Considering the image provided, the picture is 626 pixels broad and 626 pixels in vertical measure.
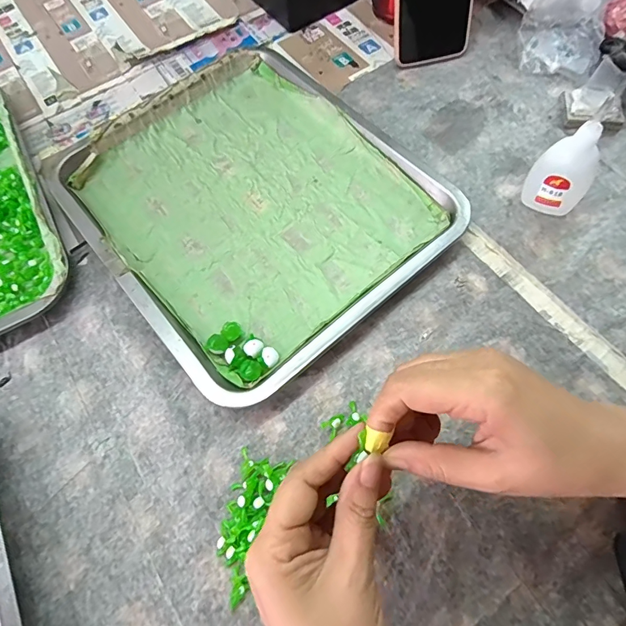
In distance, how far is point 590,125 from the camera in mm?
302

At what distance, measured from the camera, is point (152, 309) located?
325 mm

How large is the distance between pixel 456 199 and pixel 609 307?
0.144 metres

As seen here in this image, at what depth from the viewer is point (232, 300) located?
1.129 feet

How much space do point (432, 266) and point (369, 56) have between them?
0.870 feet

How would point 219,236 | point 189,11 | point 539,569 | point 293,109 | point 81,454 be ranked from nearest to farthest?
point 539,569
point 81,454
point 219,236
point 293,109
point 189,11

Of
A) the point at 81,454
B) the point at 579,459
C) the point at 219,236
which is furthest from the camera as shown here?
the point at 219,236

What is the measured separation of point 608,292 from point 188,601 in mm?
370

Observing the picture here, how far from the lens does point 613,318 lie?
0.319m

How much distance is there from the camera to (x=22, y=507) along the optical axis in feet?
0.947

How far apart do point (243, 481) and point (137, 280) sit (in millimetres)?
175

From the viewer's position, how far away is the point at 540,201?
35.3 cm

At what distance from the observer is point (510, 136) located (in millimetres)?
397

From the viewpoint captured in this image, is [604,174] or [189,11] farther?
[189,11]

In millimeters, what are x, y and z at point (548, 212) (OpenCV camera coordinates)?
(199, -85, 356)

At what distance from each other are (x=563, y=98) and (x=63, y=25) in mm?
564

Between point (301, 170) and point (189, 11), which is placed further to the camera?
point (189, 11)

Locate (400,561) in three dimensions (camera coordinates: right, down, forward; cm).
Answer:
(5.5, 15.6, 26.4)

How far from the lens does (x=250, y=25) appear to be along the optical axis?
0.487 metres

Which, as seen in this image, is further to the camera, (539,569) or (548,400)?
(539,569)

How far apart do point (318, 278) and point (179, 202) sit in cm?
15.3

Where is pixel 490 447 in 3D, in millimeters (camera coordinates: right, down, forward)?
(81, 61, 192)

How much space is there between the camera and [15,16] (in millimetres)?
514
